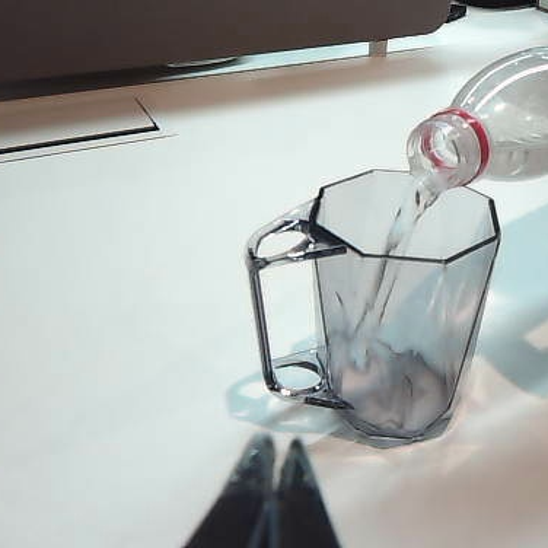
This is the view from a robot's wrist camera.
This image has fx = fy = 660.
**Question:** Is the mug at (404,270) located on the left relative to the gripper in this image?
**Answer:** nope

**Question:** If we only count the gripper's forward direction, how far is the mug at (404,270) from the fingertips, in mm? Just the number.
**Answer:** 145

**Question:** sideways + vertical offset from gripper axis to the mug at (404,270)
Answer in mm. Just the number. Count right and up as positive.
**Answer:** +31, -68

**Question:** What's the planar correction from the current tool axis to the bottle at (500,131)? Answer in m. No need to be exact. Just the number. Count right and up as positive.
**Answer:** +0.08, -0.03

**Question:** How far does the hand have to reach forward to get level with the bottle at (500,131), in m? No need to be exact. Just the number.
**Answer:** 0.20

